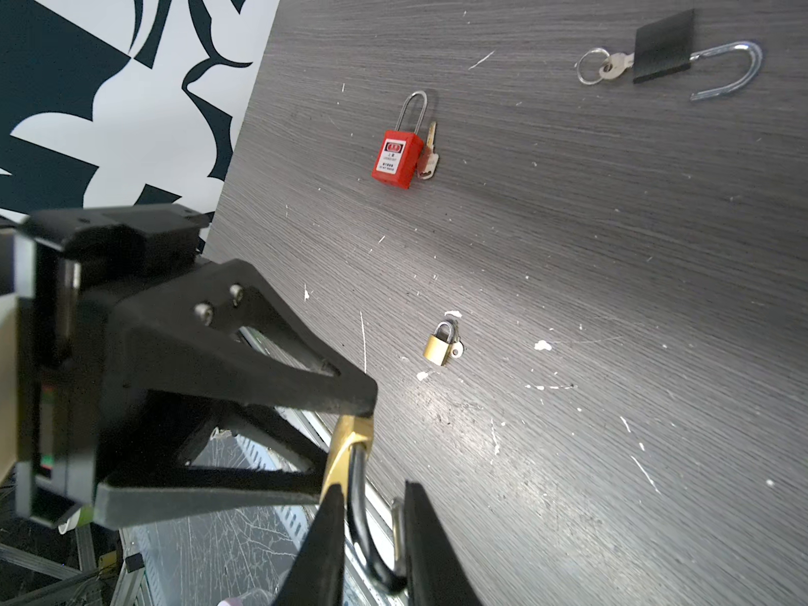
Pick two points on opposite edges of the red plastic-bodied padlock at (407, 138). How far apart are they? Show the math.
Real size ≈ 4.0 cm
Edge pixels: (387, 131), (424, 144)
Size in pixels = sqrt((424 - 387)^2 + (144 - 131)^2) = 39 px
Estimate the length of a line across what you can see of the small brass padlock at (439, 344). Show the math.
Real size ≈ 3.6 cm
Edge pixels: (431, 361), (452, 322)
Size in pixels = sqrt((452 - 431)^2 + (361 - 322)^2) = 44 px
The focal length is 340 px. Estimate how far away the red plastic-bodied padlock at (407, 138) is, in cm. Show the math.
Distance from the camera = focal length * real size / size in pixels = 340 * 4.0 / 39 = 34.9 cm
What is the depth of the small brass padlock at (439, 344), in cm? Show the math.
Distance from the camera = focal length * real size / size in pixels = 340 * 3.6 / 44 = 27.8 cm
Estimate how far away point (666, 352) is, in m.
0.205
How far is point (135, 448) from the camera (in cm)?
11.8
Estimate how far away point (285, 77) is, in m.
0.518
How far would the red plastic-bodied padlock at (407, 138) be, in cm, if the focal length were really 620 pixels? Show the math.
Distance from the camera = focal length * real size / size in pixels = 620 * 4.0 / 39 = 63.6 cm
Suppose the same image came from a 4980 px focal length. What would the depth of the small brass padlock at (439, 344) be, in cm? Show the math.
Distance from the camera = focal length * real size / size in pixels = 4980 * 3.6 / 44 = 407.5 cm
